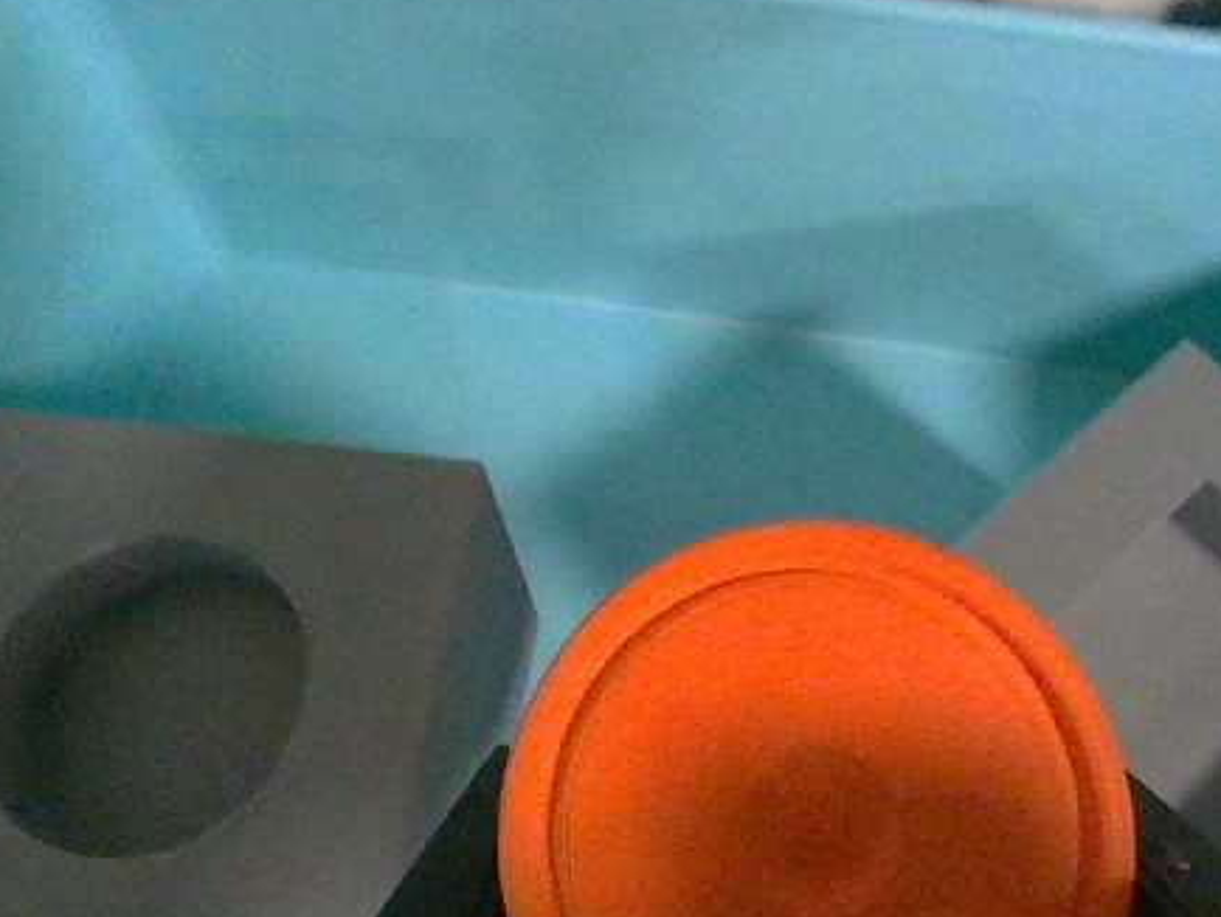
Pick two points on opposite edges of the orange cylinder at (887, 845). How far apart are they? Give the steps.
True span ≈ 4.5 cm
Edge pixels: (502, 845), (1132, 845)
Apparent span = 1132 − 502 = 630 px
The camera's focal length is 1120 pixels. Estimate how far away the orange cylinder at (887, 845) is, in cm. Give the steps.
Distance from the camera = focal length × true span ÷ apparent span = 1120 × 4.5 ÷ 630 = 8.0 cm
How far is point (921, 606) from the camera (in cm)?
8.4
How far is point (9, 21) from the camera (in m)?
0.219
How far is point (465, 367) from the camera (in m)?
0.291
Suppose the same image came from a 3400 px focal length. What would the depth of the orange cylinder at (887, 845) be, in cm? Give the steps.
Distance from the camera = focal length × true span ÷ apparent span = 3400 × 4.5 ÷ 630 = 24.3 cm
